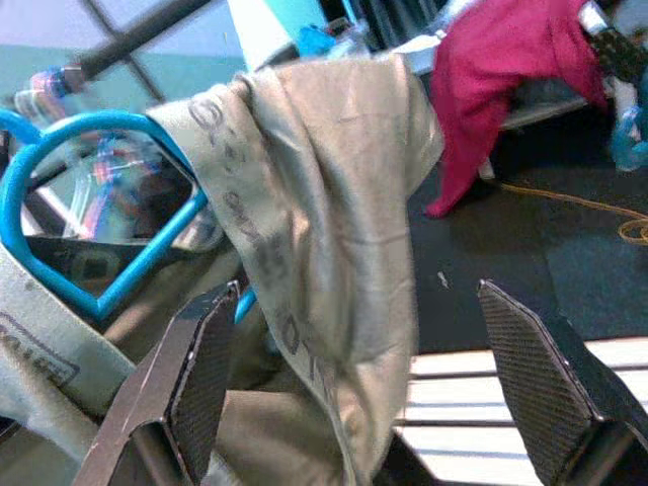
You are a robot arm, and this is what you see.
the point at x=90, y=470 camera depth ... 2.5 inches.
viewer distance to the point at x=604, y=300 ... 33.3 inches.
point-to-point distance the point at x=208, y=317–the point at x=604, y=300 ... 38.5 inches.
